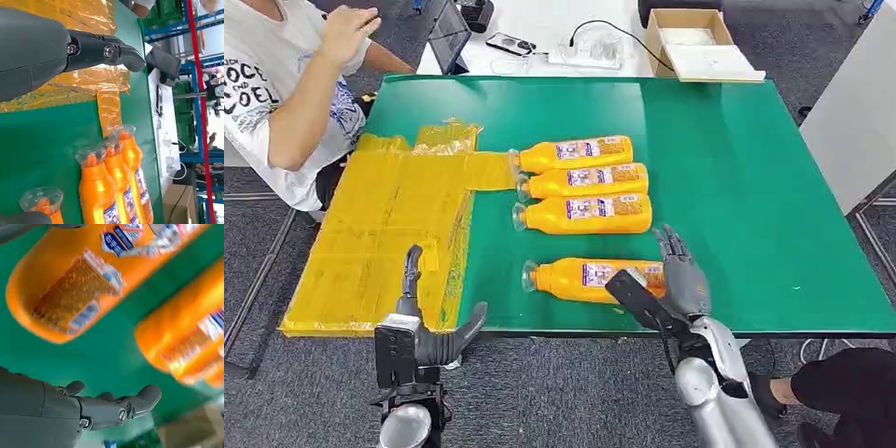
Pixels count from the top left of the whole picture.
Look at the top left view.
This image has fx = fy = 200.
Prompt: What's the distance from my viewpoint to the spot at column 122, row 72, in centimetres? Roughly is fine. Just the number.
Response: 60

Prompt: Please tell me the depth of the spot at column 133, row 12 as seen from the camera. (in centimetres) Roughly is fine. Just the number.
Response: 76

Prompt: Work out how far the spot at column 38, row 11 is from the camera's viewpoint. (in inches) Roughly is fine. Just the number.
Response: 13

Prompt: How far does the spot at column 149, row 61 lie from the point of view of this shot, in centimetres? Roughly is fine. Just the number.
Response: 88

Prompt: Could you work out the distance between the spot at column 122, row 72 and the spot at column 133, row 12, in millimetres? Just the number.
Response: 307

